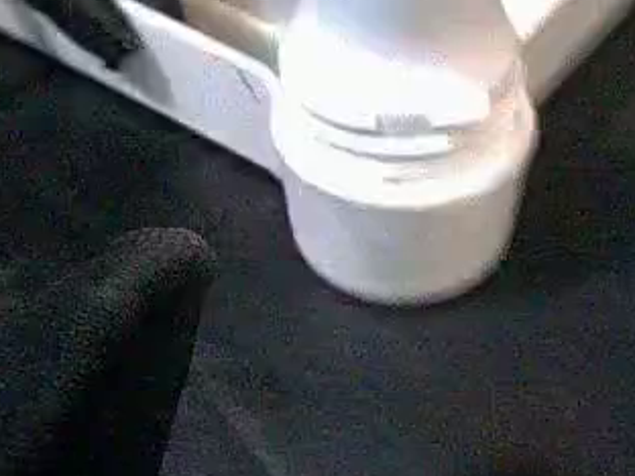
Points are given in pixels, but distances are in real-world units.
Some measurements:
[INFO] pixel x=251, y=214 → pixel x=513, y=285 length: 0.074 metres
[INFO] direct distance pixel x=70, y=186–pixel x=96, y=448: 0.171 metres
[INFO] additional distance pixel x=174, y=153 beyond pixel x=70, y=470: 0.167 metres
